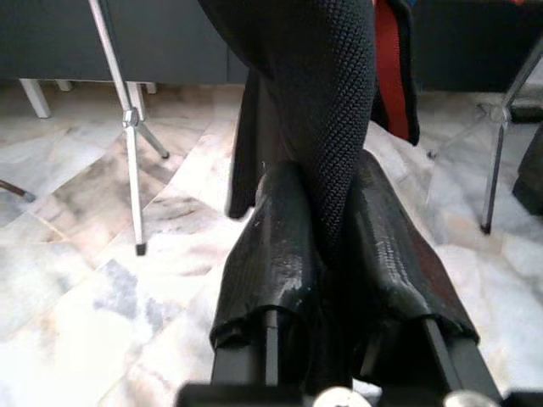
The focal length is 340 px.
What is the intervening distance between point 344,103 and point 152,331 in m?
0.868

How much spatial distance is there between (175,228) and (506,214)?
1113 millimetres

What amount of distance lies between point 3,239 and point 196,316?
24.36 inches

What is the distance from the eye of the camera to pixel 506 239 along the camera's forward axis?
3.571 ft

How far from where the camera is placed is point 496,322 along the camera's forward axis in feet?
2.884

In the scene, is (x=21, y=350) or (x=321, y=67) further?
(x=21, y=350)

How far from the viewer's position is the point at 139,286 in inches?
35.11

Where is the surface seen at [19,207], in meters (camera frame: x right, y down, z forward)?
(-0.788, 0.023, 1.062)

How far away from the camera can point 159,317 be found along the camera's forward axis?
32.85 inches

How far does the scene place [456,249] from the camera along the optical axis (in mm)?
1047

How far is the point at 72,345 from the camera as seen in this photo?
0.782m

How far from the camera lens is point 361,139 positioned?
0.066 metres

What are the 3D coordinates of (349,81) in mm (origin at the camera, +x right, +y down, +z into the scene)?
(14, -22, 63)

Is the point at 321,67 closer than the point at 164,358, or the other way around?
the point at 321,67

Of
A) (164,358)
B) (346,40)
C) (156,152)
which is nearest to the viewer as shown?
(346,40)

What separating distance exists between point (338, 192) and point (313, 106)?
1.7 centimetres

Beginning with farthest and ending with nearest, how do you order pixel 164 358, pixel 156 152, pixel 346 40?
pixel 156 152 → pixel 164 358 → pixel 346 40

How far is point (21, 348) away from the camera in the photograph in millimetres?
775

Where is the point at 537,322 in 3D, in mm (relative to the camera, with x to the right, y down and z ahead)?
(694, 320, 886)

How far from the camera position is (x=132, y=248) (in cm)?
97.7

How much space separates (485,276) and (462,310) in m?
1.096

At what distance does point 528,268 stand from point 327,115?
4.027 feet

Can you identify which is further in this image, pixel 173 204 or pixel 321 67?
pixel 173 204
